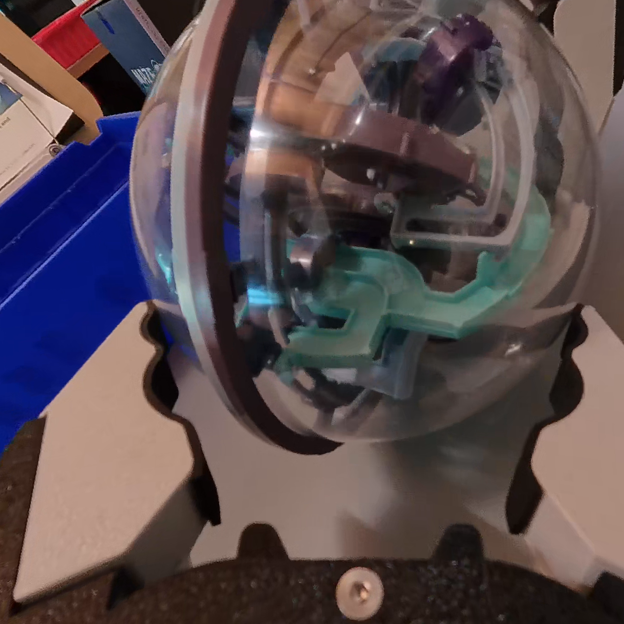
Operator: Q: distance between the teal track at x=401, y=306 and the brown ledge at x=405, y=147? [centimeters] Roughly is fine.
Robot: Approx. 3 cm.
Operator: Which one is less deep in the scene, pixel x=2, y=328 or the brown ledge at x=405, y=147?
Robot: The brown ledge at x=405, y=147.
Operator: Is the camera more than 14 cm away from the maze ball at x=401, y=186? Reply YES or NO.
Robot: NO.
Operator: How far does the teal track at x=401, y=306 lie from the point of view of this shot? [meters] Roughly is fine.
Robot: Approx. 0.08 m.
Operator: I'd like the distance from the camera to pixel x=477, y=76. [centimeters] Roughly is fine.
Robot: Approx. 8 cm.
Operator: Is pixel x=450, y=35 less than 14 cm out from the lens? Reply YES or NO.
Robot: YES.
